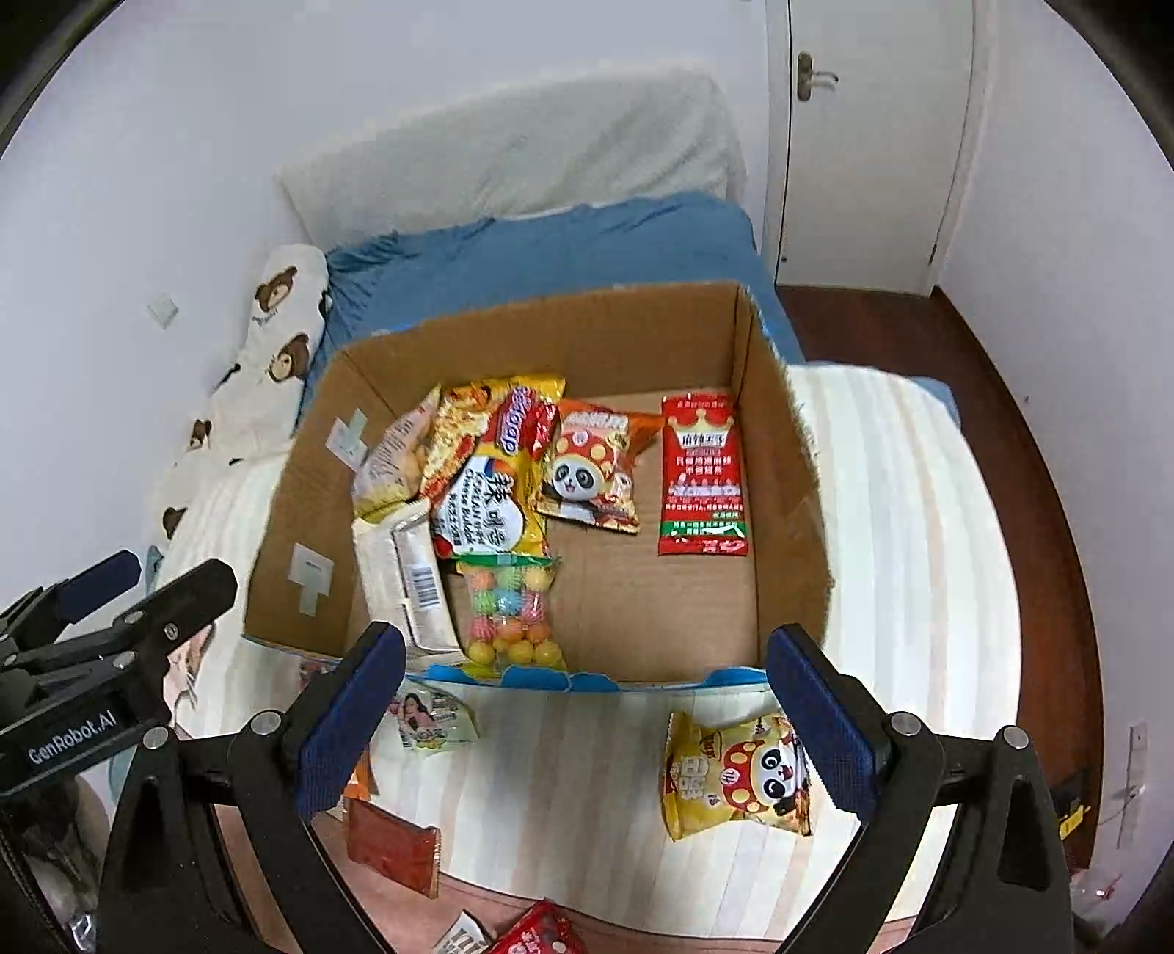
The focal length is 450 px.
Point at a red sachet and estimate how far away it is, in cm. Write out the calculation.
Position in the image: (702, 473)
Opposite edges: (662, 473), (743, 473)
Size in pixels = 743 - 662 = 81 px
Physical size ≈ 6.0 cm
Depth = focal length × physical size / size in pixels = 450 × 6.0 / 81 = 33.3 cm
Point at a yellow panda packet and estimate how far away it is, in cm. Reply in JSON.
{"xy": [737, 773], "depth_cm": 20.9}
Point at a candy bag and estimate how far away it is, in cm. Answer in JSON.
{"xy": [507, 613], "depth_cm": 28.8}
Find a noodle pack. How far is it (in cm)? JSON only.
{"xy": [495, 470], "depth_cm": 32.4}
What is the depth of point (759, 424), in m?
0.287
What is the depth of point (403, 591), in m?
0.278
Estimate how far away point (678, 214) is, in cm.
112.3
